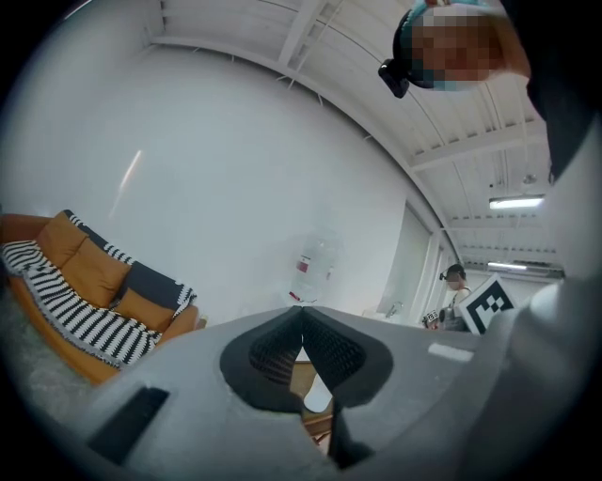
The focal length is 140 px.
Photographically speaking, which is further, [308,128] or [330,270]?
[308,128]

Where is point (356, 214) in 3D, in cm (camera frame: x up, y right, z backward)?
(23.5, 54.9, -135.9)

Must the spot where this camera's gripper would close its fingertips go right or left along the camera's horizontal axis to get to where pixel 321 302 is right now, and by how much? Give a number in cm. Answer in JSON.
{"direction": "right", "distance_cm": 17.5}

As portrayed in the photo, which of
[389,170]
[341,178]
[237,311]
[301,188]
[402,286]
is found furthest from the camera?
[402,286]

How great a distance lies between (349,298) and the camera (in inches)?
53.07

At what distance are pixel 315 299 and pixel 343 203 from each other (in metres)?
0.891

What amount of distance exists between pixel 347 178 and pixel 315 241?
794 millimetres

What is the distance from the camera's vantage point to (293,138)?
1.107m

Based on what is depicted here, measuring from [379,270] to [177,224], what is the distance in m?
1.972

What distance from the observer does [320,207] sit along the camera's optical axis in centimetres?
120.3

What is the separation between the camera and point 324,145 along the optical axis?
1231mm

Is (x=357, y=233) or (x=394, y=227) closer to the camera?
(x=357, y=233)

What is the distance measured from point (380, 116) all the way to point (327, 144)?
2.781 ft

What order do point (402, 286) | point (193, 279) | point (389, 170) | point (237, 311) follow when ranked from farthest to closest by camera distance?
point (402, 286), point (389, 170), point (237, 311), point (193, 279)

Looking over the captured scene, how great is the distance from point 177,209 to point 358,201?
5.156 ft

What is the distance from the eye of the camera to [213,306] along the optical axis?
0.890 meters

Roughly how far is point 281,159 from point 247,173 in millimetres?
304

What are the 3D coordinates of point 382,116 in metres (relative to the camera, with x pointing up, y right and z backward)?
(1.432, 0.957, -1.235)

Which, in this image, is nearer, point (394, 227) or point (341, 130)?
point (341, 130)

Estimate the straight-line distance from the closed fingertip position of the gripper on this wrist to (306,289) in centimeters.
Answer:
84.1

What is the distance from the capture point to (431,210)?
214.8cm

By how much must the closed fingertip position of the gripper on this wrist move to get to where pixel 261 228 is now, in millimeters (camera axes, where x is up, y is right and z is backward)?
(123, -295, -914)

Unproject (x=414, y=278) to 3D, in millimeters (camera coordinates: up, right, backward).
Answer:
(-763, 2130, -2214)

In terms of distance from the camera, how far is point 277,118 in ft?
3.449

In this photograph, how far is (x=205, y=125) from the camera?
0.827 m

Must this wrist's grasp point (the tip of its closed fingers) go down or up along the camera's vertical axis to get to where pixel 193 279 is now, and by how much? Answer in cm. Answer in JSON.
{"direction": "down", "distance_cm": 23.8}

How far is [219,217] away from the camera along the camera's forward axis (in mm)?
910
